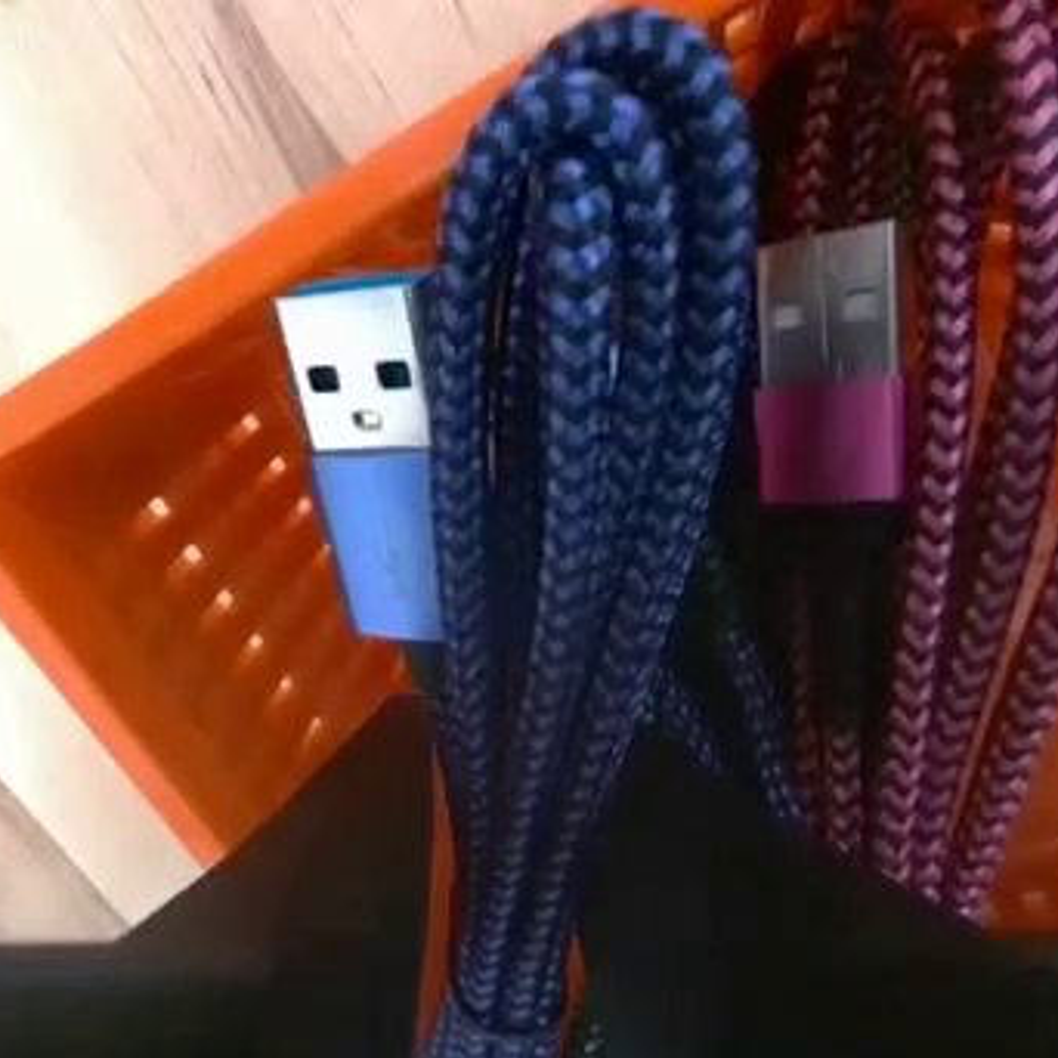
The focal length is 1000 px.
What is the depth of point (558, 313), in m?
0.071
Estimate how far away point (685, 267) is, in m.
0.070
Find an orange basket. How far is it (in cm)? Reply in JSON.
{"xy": [125, 524], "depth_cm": 11.5}
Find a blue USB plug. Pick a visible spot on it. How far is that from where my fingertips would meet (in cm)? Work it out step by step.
Where the fingertips would meet: pixel (499, 735), depth ≈ 10.9 cm
Blue USB plug: pixel (354, 313), depth ≈ 7.9 cm
Forward = object depth − fingertip depth = 7.9 − 10.9 = -3.0 cm
Right of the fingertips ≈ -1.4 cm
Down from the fingertips ≈ -3.8 cm
Distance = √(forward² + right² + down²) = √((-3.0)² + (-1.4)² + (-3.8)²) = 5.0 cm
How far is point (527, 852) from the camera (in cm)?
8.8
